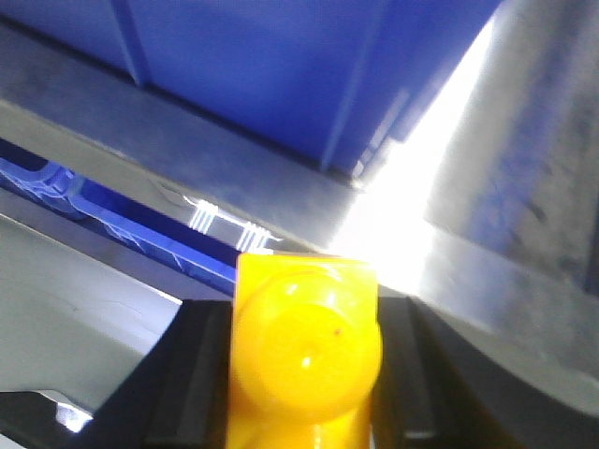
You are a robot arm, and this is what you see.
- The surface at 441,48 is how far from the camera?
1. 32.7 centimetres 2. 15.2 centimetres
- 2.
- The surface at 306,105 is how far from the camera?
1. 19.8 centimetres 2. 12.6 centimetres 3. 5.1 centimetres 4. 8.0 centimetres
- 1.
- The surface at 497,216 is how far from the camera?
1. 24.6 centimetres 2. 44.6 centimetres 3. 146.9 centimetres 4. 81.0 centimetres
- 1.
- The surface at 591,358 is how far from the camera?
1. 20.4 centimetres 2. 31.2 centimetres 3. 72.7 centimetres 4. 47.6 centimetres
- 1.
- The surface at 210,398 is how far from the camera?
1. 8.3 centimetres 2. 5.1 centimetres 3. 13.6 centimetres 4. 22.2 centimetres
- 1.
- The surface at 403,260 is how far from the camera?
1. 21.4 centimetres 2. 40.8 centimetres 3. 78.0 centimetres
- 1.
